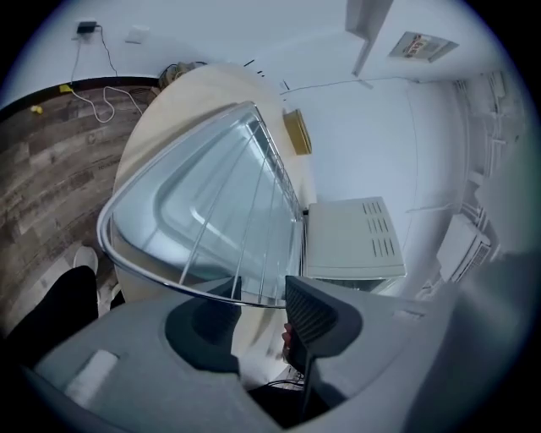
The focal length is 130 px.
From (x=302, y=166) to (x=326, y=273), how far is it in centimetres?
43.7

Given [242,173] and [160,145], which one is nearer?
[160,145]

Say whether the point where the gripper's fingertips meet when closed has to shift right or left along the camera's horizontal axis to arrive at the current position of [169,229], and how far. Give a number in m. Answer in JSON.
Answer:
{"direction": "left", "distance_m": 0.093}

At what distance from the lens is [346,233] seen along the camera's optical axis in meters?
0.313

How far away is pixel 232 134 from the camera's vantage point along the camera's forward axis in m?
0.147

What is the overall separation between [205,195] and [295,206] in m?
0.236

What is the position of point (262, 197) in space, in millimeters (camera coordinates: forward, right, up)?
(206, -8, 28)

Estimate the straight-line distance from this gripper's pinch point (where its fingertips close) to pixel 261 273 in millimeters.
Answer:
82

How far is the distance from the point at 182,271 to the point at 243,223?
8.8 cm

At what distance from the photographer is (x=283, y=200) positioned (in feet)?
0.926

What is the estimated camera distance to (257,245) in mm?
182

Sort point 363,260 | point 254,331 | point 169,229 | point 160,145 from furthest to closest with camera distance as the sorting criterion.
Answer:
1. point 363,260
2. point 254,331
3. point 169,229
4. point 160,145

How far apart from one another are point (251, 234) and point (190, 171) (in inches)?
4.25

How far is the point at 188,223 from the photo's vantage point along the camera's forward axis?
0.107 metres

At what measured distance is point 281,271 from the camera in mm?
244

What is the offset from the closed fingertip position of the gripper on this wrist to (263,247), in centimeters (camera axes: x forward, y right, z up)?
(8.5, -1.4, 0.3)

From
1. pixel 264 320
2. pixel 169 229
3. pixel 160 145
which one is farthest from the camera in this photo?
pixel 264 320

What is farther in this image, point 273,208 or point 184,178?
point 273,208

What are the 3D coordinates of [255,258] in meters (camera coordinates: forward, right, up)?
(0.175, -0.016, -0.062)

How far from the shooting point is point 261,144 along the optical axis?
0.194 meters

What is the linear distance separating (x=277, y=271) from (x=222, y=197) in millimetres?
172

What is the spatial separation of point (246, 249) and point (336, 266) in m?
0.238

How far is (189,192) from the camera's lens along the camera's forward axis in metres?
0.110

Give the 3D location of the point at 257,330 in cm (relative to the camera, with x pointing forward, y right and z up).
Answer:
(15.6, -1.5, -17.6)

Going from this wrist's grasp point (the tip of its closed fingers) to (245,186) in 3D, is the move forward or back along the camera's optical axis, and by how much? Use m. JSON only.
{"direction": "forward", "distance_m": 0.059}

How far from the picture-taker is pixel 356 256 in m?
0.264
